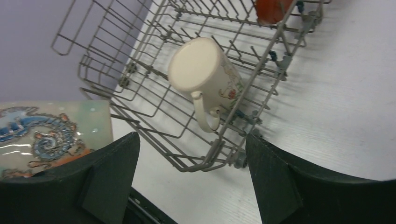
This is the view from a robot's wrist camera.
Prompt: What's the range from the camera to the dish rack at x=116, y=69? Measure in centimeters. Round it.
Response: It's about 73 centimeters away.

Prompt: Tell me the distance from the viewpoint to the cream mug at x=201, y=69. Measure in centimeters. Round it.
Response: Its depth is about 32 centimeters.

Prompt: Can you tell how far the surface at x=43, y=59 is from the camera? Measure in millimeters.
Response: Around 565 millimeters.

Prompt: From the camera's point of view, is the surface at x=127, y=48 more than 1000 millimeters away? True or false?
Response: False

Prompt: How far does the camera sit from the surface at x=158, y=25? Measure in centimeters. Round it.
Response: Depth: 62 centimeters.

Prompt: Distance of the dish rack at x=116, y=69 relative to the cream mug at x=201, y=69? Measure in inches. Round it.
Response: Straight line: 20 inches.

